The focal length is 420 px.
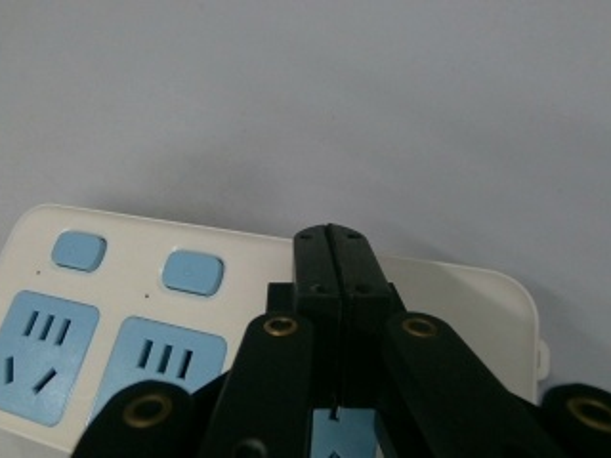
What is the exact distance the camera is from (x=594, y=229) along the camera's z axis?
134 mm

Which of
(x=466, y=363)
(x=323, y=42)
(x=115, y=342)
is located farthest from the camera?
(x=323, y=42)

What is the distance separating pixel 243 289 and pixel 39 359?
6.6 centimetres

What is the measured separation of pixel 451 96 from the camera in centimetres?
16.1

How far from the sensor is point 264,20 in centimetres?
19.5

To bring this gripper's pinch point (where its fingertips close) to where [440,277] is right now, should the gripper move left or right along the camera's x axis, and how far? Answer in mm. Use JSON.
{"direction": "right", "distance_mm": 32}

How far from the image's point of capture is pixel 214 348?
0.365ft

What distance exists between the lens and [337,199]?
0.154 m

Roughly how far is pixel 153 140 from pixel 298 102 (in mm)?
66

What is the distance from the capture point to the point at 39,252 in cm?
13.4

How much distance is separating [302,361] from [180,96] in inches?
6.28

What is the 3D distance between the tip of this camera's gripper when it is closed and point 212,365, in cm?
4.1

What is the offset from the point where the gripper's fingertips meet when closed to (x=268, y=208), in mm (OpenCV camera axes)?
(-17, -14, 45)

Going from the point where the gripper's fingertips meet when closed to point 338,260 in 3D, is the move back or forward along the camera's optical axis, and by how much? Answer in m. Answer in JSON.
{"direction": "back", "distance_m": 0.026}

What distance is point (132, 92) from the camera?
7.64 inches

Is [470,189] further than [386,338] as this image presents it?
Yes

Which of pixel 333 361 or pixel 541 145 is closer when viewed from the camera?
pixel 333 361

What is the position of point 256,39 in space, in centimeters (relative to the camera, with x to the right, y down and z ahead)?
(-2.3, -8.8, 19.1)

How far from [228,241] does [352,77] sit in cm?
9.4

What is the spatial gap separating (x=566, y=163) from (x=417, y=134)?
0.050 metres

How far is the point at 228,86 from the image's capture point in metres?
0.184

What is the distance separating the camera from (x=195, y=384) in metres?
0.109

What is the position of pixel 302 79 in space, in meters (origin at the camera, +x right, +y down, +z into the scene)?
(-0.001, -0.064, 0.178)

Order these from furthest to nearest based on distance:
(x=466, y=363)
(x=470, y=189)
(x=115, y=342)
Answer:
(x=470, y=189) → (x=115, y=342) → (x=466, y=363)

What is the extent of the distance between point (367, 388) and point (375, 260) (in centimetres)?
2.5

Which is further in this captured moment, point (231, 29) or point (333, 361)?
point (231, 29)

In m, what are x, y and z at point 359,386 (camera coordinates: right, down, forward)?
(0.010, 0.029, 0.077)
